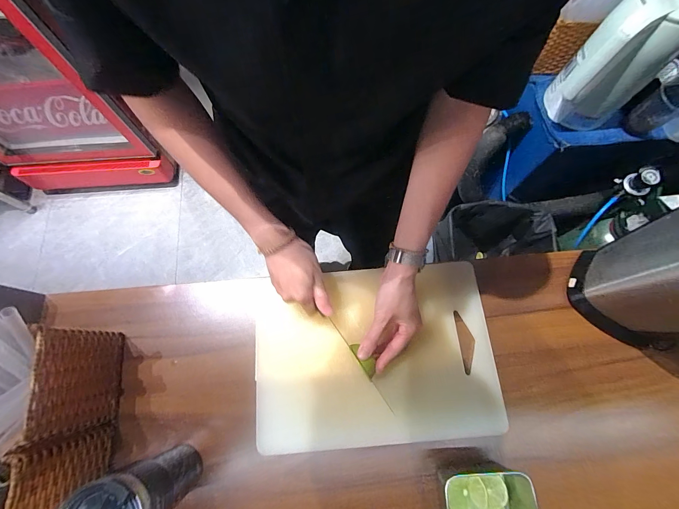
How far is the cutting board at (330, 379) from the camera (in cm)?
45.8
